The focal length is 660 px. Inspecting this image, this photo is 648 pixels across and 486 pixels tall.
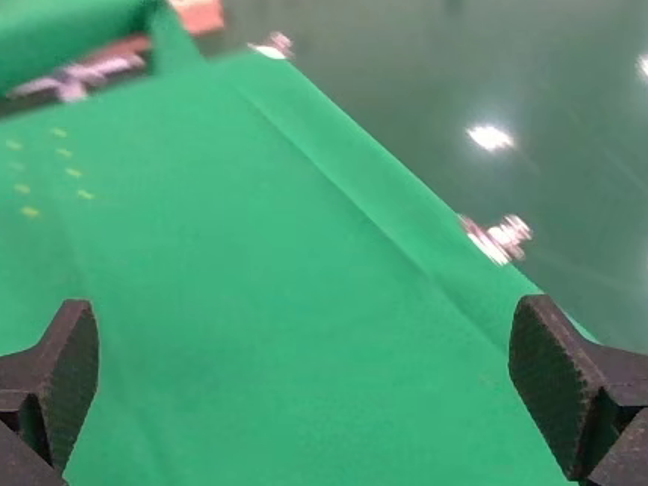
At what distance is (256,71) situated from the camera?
1.039 metres

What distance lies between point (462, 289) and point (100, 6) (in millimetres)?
1055

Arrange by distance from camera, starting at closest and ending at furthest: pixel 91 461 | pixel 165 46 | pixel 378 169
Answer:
pixel 91 461 < pixel 378 169 < pixel 165 46

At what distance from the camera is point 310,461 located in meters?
0.539

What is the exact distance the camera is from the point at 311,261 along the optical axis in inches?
28.39

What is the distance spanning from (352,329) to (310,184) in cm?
23.7

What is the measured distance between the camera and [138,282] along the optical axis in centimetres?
71.8

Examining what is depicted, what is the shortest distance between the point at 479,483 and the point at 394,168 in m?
0.421

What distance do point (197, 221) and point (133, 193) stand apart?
113mm

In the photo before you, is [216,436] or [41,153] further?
[41,153]

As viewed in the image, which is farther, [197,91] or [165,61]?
[165,61]

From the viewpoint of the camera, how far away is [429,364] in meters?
0.601

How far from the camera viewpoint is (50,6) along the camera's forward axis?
132.3cm

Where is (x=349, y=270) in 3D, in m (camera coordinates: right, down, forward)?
(0.025, 0.030, 0.706)

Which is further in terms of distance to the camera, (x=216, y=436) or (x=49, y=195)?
(x=49, y=195)

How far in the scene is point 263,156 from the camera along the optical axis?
870 millimetres

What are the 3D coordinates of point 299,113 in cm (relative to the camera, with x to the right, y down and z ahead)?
(-3.7, -18.1, 94.0)

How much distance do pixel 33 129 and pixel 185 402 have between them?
0.594 meters

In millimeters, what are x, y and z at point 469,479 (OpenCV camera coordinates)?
(112, 185, 515)

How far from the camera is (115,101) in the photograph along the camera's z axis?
1017 millimetres

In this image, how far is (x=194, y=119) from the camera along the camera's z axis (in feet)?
3.129

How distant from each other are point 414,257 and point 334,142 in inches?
9.48

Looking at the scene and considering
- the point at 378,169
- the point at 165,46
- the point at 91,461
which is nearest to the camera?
the point at 91,461
